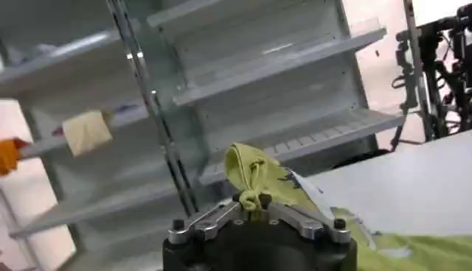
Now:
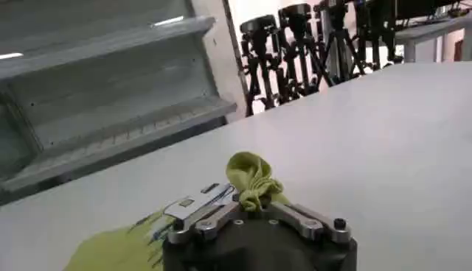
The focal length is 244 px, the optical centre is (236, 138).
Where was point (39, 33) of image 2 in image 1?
[217, 59]
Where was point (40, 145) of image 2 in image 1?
[209, 149]
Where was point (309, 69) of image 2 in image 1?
out of view
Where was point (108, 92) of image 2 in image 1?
[263, 106]
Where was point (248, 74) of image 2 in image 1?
[403, 87]
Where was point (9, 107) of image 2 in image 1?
[194, 118]
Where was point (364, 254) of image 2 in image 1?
out of view
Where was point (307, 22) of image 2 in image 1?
out of view
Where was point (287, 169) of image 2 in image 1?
out of view
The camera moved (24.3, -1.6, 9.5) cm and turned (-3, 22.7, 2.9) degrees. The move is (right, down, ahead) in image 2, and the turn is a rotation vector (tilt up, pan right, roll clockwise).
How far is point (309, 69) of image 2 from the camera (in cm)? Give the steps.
In image 1: out of view, so can't triangulate
Depth by eye ≈ 146.6 cm
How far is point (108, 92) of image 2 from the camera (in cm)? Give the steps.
In image 1: (263, 106)
Lens distortion: small
Corrected for the turn = (263, 106) rotated by (3, -22.7, -2.9) degrees = (162, 92)
Disparity in x = 162 − 108 = 54 px
Pixels from centre = 162 − 236 = -74 px
Depth = (focal length × move right − pixels from centre × move ahead) ÷ disparity = (244 × 24.3 − (-74) × 9.5) ÷ 54 = (5929.2 − (-703)) ÷ 54 = 6632.2 ÷ 54 = 122.8 cm
